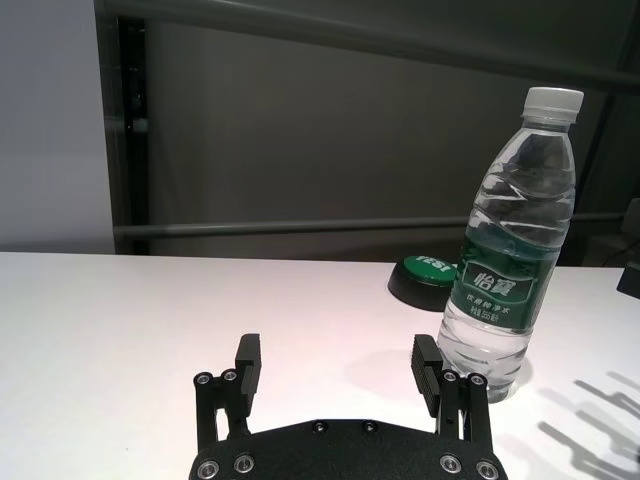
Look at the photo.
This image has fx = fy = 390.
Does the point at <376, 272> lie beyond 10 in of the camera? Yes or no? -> Yes.
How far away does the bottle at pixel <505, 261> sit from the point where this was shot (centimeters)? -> I'd say 26.2 cm.
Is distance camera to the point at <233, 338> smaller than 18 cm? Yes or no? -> No.
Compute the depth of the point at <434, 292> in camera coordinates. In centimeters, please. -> Roughly 42.1 cm from the viewpoint.
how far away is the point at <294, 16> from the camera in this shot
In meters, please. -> 0.593 m.
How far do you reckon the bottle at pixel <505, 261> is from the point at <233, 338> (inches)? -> Close to 8.9 in.
